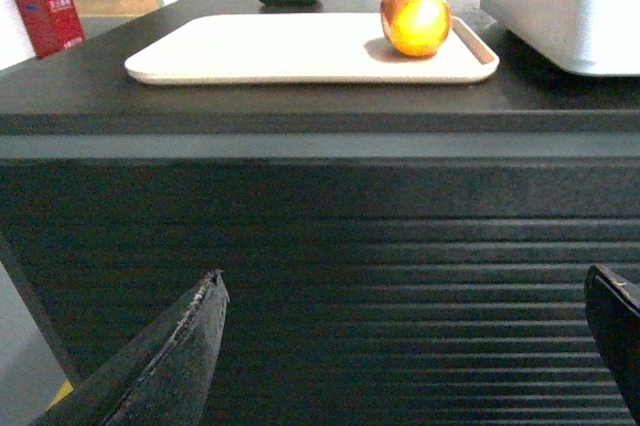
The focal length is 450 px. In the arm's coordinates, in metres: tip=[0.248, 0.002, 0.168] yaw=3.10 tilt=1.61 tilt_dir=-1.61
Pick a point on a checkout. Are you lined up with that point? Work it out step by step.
Checkout: pixel (353, 231)
Spot straight below the gripper: (394, 419)
Offset right in the picture ~ -0.015 m
Offset up in the picture ~ 0.209 m
Picture right, in the arm's axes = (cos(yaw), sin(yaw)) = (cos(3.10), sin(3.10)) = (-0.999, 0.042)
Picture up, in the arm's axes = (-sin(yaw), cos(yaw)) = (-0.042, -0.999)
Move = offset right * picture right + offset up * picture up = -0.015 * (-0.999, 0.042) + 0.209 * (-0.042, -0.999) = (0.006, -0.209) m
Target = tip + move = (0.248, 0.002) + (0.006, -0.209) = (0.254, -0.207) m
Length of the move = sqrt(0.006**2 + (-0.209)**2) = 0.209 m
Lined up (within 0.02 m)? 0.209 >= 0.02, so no
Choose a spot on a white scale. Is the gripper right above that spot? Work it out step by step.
White scale: pixel (596, 11)
Spot straight below the gripper: (394, 419)
Offset right in the picture ~ 0.146 m
Offset up in the picture ~ 0.238 m
Picture right, in the arm's axes = (cos(yaw), sin(yaw)) = (cos(3.10), sin(3.10)) = (-0.999, 0.042)
Picture up, in the arm's axes = (-sin(yaw), cos(yaw)) = (-0.042, -0.999)
Move = offset right * picture right + offset up * picture up = 0.146 * (-0.999, 0.042) + 0.238 * (-0.042, -0.999) = (-0.156, -0.232) m
Target = tip + move = (0.248, 0.002) + (-0.156, -0.232) = (0.092, -0.230) m
Length of the move = sqrt((-0.156)**2 + (-0.232)**2) = 0.280 m
Lined up (within 0.02 m)? 0.280 >= 0.02, so no
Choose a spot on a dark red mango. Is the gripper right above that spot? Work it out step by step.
Dark red mango: pixel (414, 20)
Spot straight below the gripper: (394, 419)
Offset right in the picture ~ 0.034 m
Offset up in the picture ~ 0.327 m
Picture right, in the arm's axes = (cos(yaw), sin(yaw)) = (cos(3.10), sin(3.10)) = (-0.999, 0.042)
Picture up, in the arm's axes = (-sin(yaw), cos(yaw)) = (-0.042, -0.999)
Move = offset right * picture right + offset up * picture up = 0.034 * (-0.999, 0.042) + 0.327 * (-0.042, -0.999) = (-0.048, -0.325) m
Target = tip + move = (0.248, 0.002) + (-0.048, -0.325) = (0.200, -0.323) m
Length of the move = sqrt((-0.048)**2 + (-0.325)**2) = 0.329 m
Lined up (within 0.02 m)? 0.329 >= 0.02, so no
